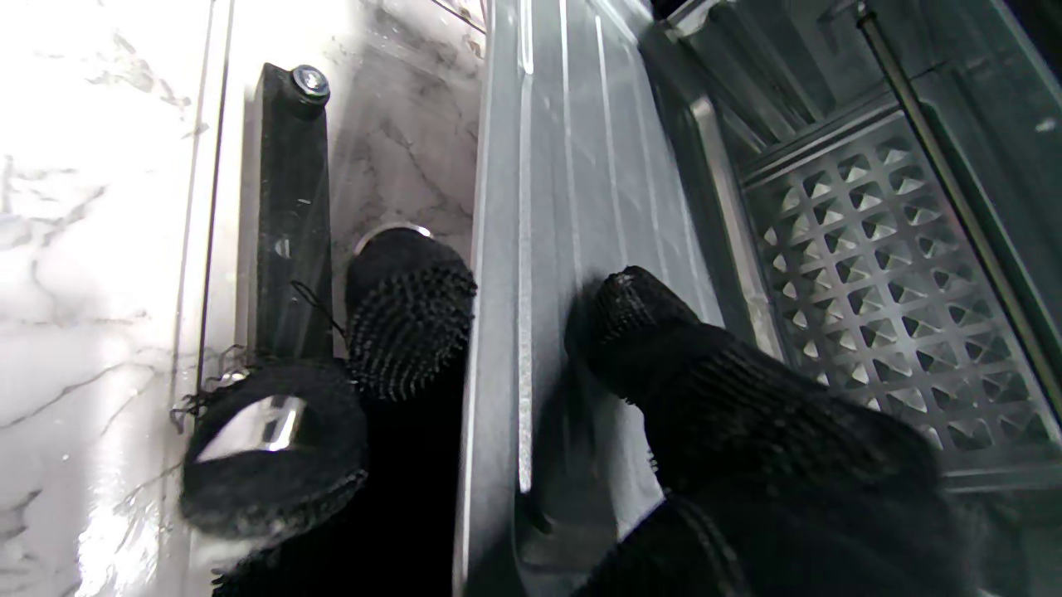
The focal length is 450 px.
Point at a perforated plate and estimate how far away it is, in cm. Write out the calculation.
Position in the image: (898, 332)
Endpoints: (803, 145), (965, 472)
Size in pixels = √((965 - 803)² + (472 - 145)²) = 365 px
Actual size ≈ 21.3 cm
Depth = focal length × actual size / size in pixels = 450 × 21.3 / 365 = 26.3 cm
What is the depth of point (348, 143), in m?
0.173
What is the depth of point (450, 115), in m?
0.218
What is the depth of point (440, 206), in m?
0.195
